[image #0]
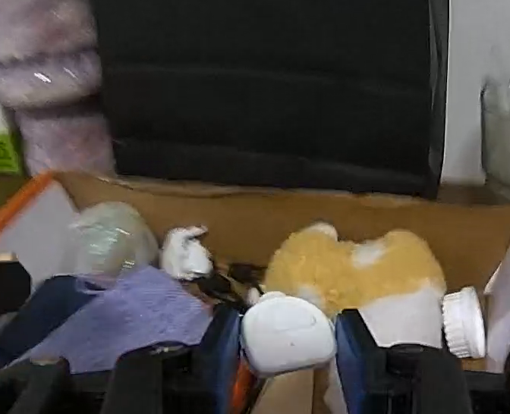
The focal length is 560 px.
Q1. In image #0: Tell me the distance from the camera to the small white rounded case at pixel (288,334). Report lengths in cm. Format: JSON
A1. {"result_cm": 13.9}

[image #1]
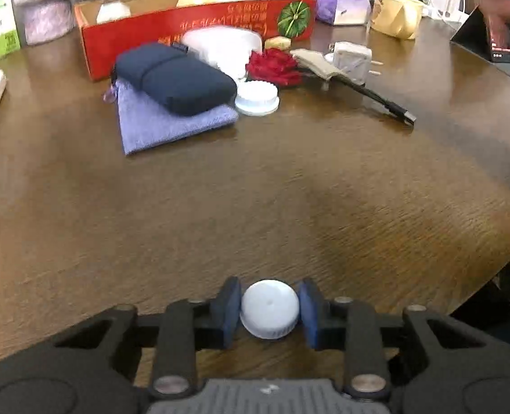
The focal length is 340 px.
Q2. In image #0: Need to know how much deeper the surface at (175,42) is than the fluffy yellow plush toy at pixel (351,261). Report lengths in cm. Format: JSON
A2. {"result_cm": 7.7}

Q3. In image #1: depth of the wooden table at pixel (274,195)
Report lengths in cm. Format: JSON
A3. {"result_cm": 22.1}

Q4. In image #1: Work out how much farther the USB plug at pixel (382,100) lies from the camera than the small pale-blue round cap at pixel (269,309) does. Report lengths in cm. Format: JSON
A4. {"result_cm": 16.6}

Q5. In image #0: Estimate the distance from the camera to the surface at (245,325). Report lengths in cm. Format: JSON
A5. {"result_cm": 14.4}

